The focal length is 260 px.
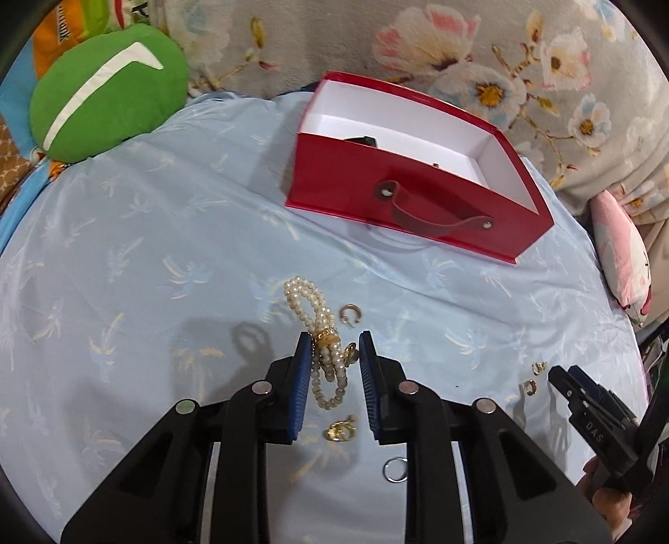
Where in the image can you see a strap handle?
[402,201]

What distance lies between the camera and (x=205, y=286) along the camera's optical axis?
7.57 inches

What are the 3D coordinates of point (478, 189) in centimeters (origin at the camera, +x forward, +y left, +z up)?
(22.1, -14.4, 8.3)

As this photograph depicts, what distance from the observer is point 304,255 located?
233 mm

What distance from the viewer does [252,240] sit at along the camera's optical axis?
0.758 feet

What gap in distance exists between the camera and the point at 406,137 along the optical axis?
404mm

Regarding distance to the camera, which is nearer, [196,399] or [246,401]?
[246,401]

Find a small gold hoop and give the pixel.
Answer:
(350, 314)

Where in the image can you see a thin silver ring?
(396, 469)

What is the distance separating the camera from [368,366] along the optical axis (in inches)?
3.62

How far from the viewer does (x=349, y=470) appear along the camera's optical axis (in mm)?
134

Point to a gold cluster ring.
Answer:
[341, 431]

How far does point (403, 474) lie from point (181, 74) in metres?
0.691

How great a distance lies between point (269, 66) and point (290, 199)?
0.345m

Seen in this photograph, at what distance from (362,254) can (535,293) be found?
26.5 centimetres

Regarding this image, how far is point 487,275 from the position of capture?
0.909 feet

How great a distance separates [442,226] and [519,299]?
16.3 centimetres

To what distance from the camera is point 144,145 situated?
0.295m

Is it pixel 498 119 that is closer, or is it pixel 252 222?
pixel 252 222

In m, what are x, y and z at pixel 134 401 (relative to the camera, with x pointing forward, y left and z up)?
(0.123, 0.142, -0.092)

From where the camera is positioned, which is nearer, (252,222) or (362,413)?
(362,413)
